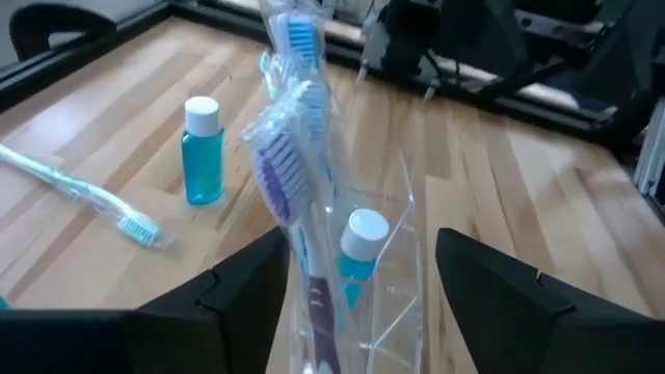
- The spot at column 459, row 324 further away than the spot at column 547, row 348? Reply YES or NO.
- YES.
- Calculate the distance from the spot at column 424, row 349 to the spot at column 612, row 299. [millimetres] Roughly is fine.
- 211 mm.
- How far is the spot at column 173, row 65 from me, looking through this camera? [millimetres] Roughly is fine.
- 424 mm.
